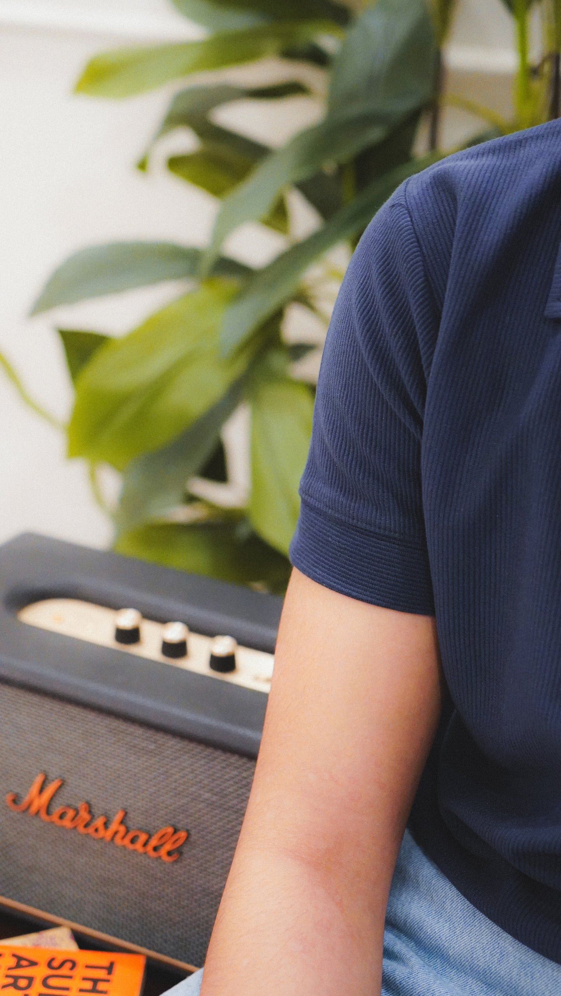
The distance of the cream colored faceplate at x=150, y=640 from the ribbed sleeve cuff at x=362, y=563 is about 22.6 cm.
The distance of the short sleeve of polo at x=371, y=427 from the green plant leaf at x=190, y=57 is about 55.1 cm.
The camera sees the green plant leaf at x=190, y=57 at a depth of 107.9 cm.
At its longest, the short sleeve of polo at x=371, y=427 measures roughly 20.6 cm.
